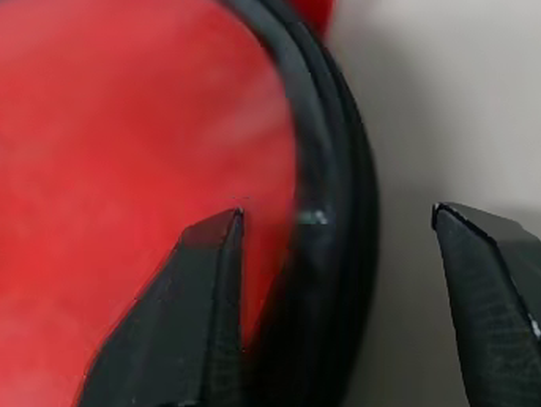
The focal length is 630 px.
range to point (325, 287) (inches):
3.9
point (443, 169) camera distance (inches):
5.0
viewer distance to point (508, 401) (inches):
2.8
point (10, 298) depth estimate (inches):
5.0
